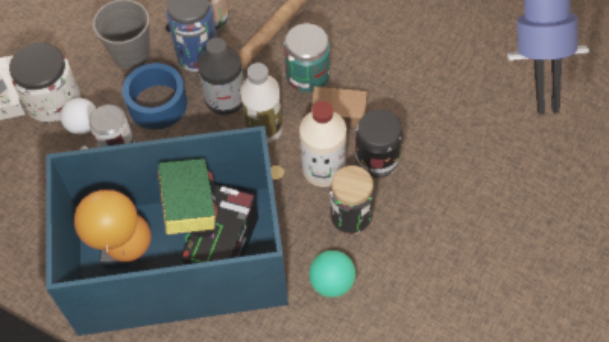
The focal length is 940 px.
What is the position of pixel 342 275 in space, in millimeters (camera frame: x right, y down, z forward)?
(53, 146, 1322)

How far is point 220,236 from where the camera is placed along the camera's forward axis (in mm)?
1340

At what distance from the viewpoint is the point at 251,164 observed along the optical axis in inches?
54.80

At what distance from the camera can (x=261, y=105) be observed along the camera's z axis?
141.0 centimetres

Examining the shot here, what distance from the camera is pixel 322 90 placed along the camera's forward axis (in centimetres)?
151.9

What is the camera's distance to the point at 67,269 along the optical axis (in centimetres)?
131.3

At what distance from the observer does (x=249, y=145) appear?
1.344 meters

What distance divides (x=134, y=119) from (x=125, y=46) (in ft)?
0.382

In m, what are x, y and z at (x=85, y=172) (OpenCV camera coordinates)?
(-0.308, 0.002, 1.347)

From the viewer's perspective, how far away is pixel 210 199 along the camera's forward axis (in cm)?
127.7

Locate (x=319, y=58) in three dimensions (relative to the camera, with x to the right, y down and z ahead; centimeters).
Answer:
(2.4, -17.7, 148.1)

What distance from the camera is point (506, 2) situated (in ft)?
5.353

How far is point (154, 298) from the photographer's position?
50.35 inches
